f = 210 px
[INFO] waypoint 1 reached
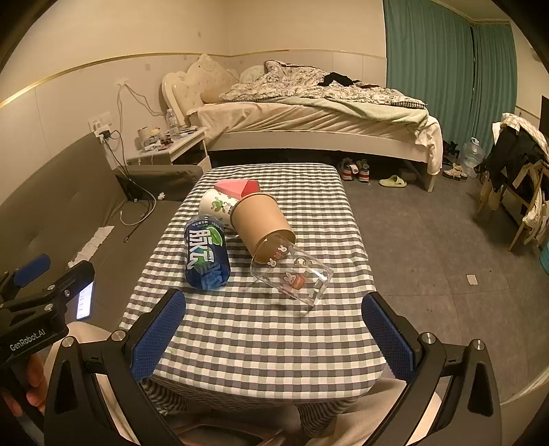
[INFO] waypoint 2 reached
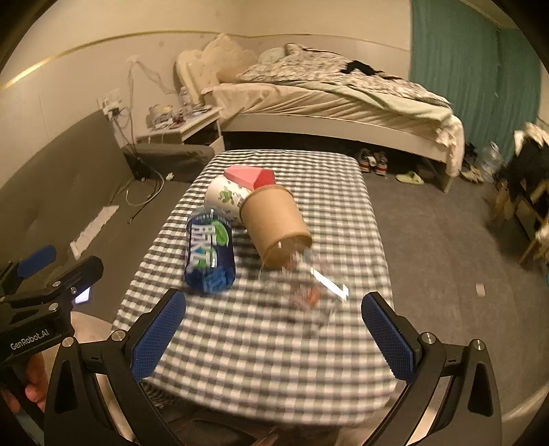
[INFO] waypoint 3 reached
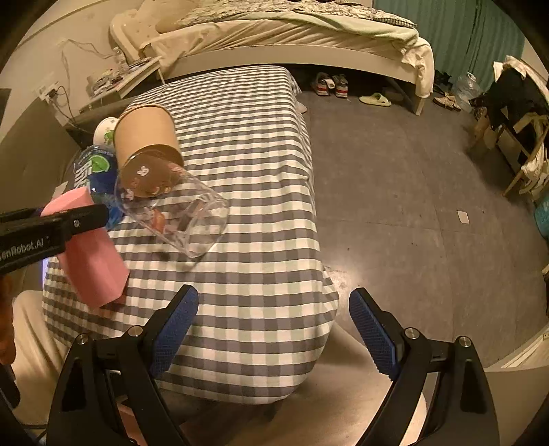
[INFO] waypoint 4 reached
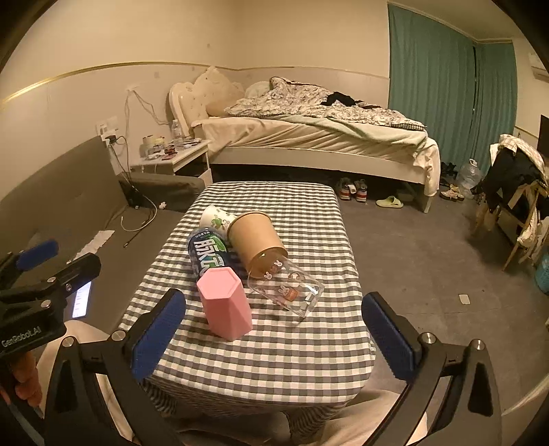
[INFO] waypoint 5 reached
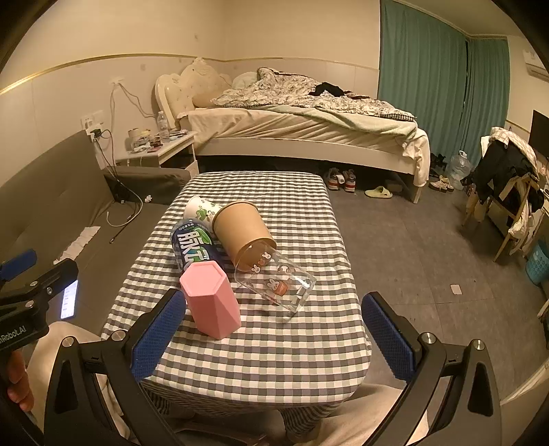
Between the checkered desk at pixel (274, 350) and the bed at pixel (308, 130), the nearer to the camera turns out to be the checkered desk.
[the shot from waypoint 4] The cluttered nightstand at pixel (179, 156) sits 110 cm from the camera.
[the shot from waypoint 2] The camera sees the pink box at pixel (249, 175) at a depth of 36 cm.
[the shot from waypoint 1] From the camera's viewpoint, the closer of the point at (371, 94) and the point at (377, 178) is the point at (371, 94).
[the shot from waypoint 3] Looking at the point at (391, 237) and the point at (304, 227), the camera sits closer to the point at (304, 227).
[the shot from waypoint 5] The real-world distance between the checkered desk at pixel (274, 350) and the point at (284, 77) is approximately 217 cm.
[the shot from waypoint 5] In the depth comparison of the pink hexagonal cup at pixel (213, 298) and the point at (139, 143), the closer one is the pink hexagonal cup at pixel (213, 298).
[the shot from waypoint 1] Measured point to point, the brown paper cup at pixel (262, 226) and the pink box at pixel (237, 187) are 16 cm apart.
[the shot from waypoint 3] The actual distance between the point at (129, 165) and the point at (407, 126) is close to 146 cm.
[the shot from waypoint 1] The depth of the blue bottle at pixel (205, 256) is 27 cm.
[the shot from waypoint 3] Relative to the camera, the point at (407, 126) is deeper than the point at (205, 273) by 87 cm.
